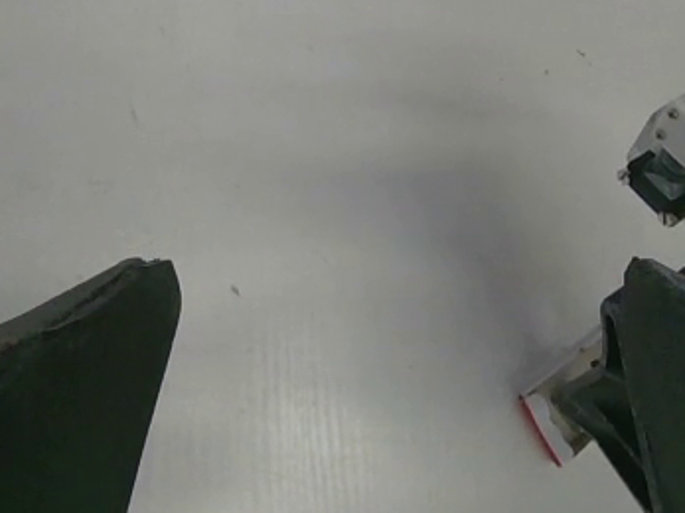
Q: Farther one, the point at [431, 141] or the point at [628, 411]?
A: point at [431, 141]
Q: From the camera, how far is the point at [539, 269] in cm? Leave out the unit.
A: 39.7
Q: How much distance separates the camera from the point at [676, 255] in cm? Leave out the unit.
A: 42.2
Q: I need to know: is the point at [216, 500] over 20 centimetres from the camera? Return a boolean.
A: true
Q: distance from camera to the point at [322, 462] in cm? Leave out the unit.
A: 35.4
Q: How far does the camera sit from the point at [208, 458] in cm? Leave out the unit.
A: 34.1
